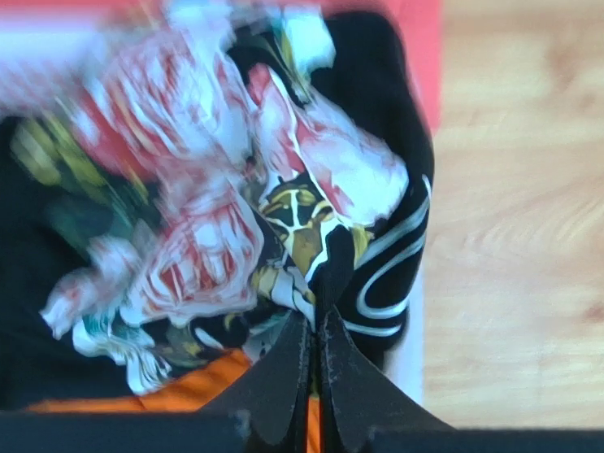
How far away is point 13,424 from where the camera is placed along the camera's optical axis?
33 millimetres

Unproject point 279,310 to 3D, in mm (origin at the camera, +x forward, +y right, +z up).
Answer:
(139, -6, -22)

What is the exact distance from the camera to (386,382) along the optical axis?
90 mm

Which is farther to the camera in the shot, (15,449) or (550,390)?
(550,390)

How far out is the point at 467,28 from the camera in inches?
13.61

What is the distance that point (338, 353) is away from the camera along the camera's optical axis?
0.348 feet

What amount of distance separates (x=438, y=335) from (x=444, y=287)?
0.108 ft

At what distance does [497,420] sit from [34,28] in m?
0.356

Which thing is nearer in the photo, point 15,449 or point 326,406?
point 15,449

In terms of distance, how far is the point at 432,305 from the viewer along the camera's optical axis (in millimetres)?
351

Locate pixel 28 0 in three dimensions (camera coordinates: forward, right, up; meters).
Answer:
(0.332, -0.167, 0.138)

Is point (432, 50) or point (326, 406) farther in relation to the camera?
point (432, 50)

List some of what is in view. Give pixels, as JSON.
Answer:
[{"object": "black t-shirt", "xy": [194, 211]}]

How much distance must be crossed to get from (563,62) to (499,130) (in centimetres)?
6.2

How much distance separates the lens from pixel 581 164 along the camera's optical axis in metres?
0.350

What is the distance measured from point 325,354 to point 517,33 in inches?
12.44

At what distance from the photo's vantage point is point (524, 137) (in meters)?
0.349

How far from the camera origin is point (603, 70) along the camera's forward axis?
348 mm
